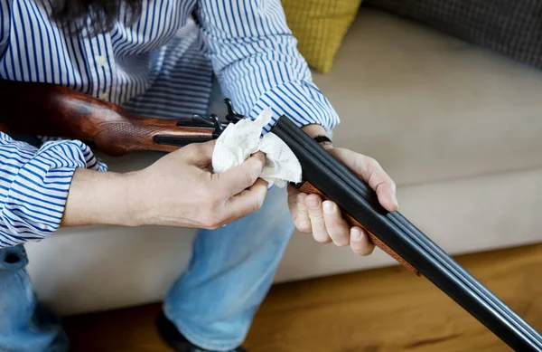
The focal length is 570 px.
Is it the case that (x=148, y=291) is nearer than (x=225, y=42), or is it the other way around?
(x=225, y=42)

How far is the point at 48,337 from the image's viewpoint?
3.04ft

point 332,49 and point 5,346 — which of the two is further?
point 332,49

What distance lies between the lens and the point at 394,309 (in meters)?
1.24

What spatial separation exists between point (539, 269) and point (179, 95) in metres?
0.95

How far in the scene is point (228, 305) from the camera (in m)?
1.01

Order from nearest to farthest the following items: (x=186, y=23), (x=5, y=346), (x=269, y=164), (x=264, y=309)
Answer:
(x=269, y=164), (x=5, y=346), (x=186, y=23), (x=264, y=309)

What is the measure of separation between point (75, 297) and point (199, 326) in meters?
0.23

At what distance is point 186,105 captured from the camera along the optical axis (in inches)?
37.1

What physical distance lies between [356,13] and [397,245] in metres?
0.76

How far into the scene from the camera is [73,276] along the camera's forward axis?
1.01 m

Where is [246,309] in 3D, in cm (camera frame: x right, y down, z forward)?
(-5, 24, 104)

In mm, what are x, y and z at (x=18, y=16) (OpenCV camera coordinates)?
(-326, -206, 742)

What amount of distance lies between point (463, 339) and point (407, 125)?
478 millimetres

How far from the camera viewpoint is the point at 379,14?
133 cm

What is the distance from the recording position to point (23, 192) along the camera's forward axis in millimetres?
669

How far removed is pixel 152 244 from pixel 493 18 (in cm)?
83

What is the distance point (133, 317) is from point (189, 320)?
182 mm

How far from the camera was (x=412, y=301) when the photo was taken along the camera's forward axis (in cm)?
126

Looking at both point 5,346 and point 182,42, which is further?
point 182,42

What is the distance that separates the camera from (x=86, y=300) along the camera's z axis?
1.07 meters

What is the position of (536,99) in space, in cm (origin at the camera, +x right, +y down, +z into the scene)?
(53, -15, 116)

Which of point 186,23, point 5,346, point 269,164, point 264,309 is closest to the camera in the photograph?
point 269,164
